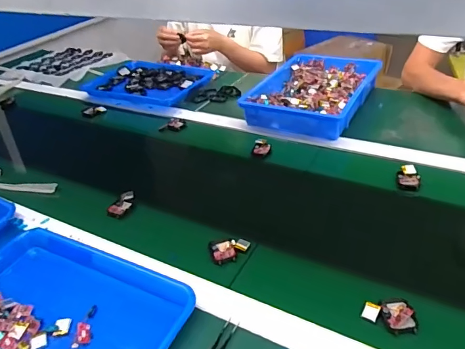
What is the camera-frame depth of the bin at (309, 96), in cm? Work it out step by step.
Edges: (241, 96), (360, 107)
Actual size across the line of sight ~ 30.6 cm
Size in the image = sqrt((360 - 241)**2 + (107 - 96)**2) = 120 px
Focal length ~ 410 px
Distance = focal length * actual size / size in the image = 410 * 30.6 / 120 = 104.5 cm
